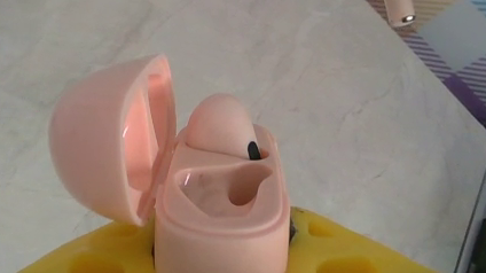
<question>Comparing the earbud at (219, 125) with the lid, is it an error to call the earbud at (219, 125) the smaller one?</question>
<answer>No.</answer>
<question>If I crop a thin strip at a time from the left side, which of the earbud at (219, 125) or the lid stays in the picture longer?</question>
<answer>The earbud.</answer>
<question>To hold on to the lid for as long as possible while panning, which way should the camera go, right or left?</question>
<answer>Left.</answer>
